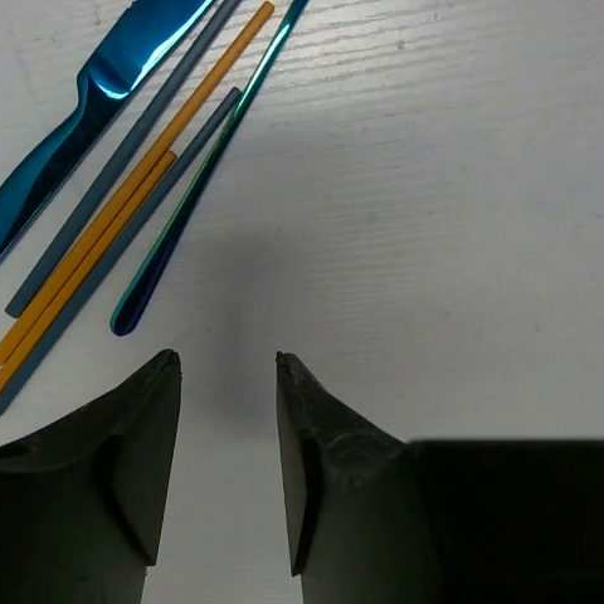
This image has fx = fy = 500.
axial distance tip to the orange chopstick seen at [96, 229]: 7.2 centimetres
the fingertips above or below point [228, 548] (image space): above
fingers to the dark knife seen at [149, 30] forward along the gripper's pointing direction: 10.7 centimetres
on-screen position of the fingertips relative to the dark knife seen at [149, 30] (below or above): below
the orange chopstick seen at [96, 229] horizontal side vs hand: left
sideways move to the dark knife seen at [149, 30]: 3.0 centimetres left
